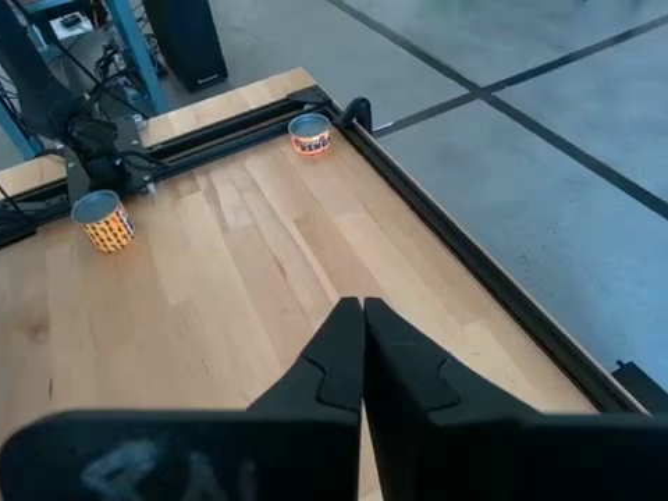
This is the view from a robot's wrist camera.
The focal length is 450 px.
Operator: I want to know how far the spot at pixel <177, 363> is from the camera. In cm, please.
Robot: Approximately 49.1 cm.
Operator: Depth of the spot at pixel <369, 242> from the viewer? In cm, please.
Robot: I'd estimate 57.9 cm.
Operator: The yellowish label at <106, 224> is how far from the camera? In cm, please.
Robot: Close to 58.2 cm.
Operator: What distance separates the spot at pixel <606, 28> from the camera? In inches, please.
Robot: The spot at pixel <606, 28> sits about 103.6 in away.
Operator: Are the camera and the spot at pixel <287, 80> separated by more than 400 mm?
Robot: Yes.
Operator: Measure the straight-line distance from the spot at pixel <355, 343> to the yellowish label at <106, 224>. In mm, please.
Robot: Around 589 mm.
